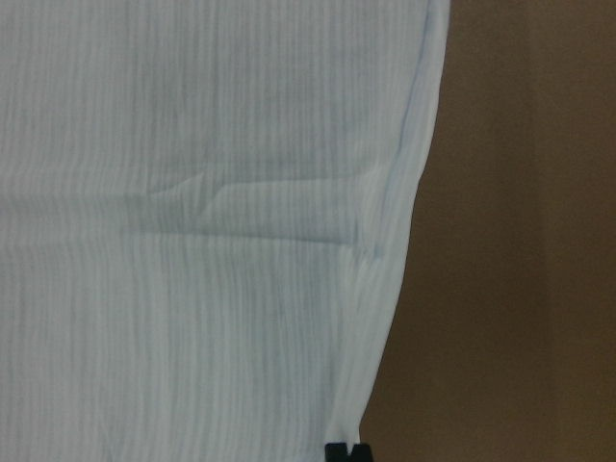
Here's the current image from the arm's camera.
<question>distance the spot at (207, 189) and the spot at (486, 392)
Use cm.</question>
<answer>Estimated: 17.0 cm.</answer>
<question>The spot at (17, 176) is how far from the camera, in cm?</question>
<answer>I'd estimate 23.4 cm.</answer>
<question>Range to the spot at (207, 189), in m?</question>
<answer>The camera is 0.228 m from the spot at (207, 189).</answer>
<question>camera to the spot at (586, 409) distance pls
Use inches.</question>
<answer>Roughly 8.3 in from the viewpoint.</answer>
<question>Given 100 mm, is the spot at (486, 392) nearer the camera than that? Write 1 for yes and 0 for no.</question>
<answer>0</answer>
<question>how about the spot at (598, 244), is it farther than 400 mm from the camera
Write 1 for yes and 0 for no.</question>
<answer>0</answer>
